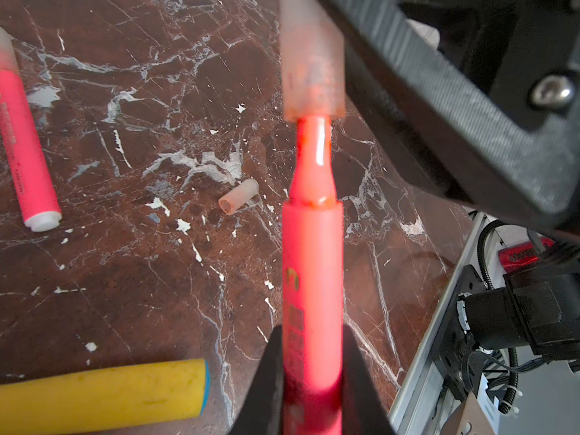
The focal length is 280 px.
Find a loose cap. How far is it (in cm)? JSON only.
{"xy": [238, 197], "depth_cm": 24.1}
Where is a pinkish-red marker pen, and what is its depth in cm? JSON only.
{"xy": [311, 262], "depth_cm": 6.0}
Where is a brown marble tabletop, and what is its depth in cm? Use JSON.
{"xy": [130, 301], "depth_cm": 17.4}
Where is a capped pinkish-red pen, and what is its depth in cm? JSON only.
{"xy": [20, 126], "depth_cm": 16.9}
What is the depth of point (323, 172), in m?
0.06
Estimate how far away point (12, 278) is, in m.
0.15
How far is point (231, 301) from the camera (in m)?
0.21
